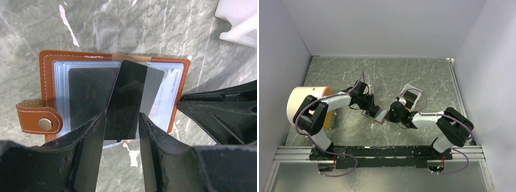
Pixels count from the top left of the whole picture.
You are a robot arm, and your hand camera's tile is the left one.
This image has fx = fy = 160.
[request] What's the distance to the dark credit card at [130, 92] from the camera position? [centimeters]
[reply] The dark credit card at [130, 92] sits about 16.0 cm away.
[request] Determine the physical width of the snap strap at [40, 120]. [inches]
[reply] Close to 1.2 in.
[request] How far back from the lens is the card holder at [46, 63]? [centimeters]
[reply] Looks like 11.8 cm.
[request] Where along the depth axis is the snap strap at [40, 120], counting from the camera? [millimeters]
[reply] Roughly 113 mm from the viewpoint.
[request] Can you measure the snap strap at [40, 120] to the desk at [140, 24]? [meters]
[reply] Approximately 0.117 m.
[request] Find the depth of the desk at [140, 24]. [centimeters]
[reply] That's 14.5 cm.
